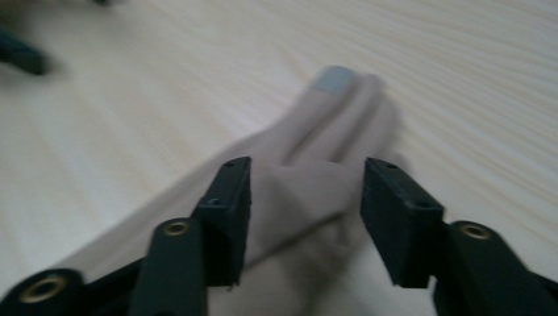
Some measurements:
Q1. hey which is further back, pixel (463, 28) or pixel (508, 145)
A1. pixel (463, 28)

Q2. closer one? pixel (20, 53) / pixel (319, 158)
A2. pixel (319, 158)

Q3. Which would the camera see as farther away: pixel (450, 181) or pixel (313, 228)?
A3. pixel (450, 181)

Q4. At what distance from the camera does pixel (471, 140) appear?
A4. 6.2 inches

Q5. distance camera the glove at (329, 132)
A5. 5.6 inches

